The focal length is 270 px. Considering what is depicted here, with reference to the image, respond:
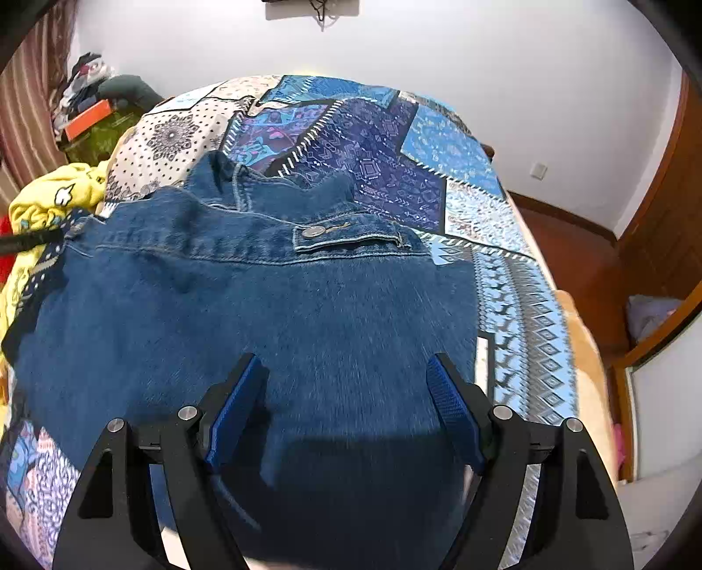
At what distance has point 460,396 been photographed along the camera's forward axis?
80mm

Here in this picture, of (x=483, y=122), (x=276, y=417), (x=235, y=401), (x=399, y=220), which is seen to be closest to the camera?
(x=235, y=401)

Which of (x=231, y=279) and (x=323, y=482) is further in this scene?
(x=231, y=279)

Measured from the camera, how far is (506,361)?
0.166 meters

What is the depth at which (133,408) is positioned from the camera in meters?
0.087

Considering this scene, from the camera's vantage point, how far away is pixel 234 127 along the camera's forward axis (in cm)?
39.2

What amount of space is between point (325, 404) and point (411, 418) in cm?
4.0

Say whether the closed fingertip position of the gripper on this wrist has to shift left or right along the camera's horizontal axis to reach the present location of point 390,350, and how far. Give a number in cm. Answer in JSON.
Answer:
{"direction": "right", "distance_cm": 2.3}

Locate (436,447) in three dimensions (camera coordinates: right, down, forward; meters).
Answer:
(0.043, 0.071, 0.103)

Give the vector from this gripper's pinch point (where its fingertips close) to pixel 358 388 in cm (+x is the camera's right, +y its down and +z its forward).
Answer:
(0.6, 0.9, -0.8)

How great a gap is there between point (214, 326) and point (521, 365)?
0.671 ft

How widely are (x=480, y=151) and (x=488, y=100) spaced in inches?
32.64

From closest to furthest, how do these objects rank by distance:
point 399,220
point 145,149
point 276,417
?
point 276,417 < point 399,220 < point 145,149

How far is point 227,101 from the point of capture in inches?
15.82

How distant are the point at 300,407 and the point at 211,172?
228 millimetres

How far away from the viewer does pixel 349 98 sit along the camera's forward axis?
1.240 ft

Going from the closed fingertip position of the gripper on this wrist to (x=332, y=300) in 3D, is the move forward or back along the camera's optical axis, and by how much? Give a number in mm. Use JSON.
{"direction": "forward", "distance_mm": 23}

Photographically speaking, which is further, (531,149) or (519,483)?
(531,149)

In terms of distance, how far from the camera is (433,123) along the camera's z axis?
436 mm

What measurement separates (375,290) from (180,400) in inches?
4.73

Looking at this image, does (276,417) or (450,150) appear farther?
(450,150)

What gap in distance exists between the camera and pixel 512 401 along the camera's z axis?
14.4 centimetres

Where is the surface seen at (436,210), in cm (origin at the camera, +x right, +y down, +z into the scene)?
(12.3, -10.6, 32.8)

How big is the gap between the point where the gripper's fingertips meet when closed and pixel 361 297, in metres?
0.043

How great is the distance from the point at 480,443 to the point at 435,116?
0.578 m

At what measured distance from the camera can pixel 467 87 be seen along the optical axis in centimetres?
87.6

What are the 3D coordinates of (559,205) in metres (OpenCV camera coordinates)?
(1.324, -0.528, 1.199)
